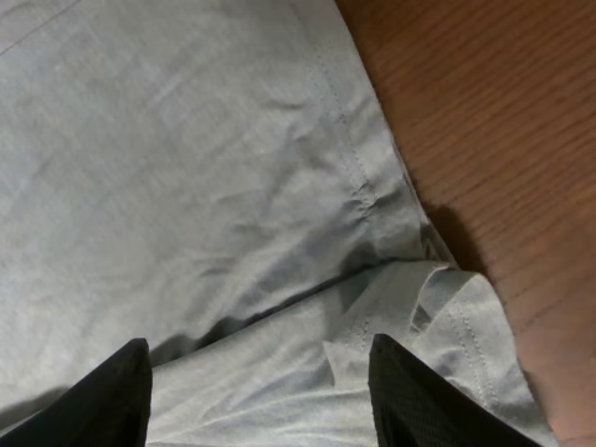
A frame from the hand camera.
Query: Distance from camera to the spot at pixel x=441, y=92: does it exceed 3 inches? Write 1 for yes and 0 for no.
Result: 1
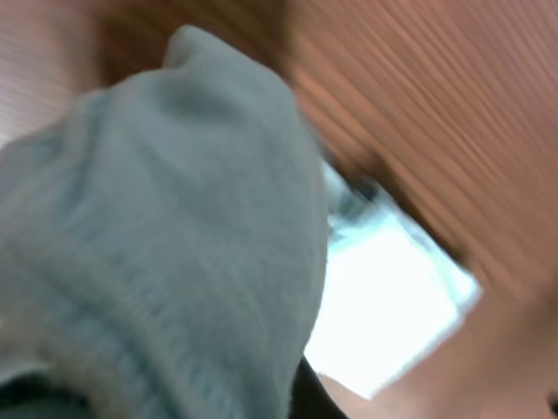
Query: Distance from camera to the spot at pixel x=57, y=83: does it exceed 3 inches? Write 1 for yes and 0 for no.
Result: 1
